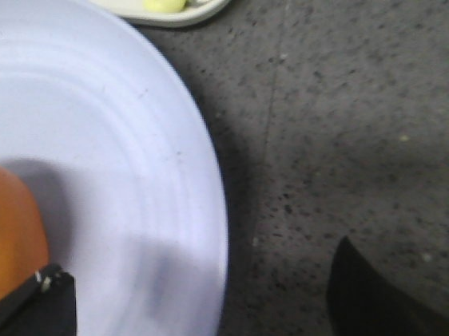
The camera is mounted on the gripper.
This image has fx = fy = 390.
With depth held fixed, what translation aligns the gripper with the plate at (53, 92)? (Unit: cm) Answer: Left 6.9 cm, up 4.5 cm
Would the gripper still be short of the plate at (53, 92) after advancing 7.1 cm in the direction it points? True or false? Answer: True
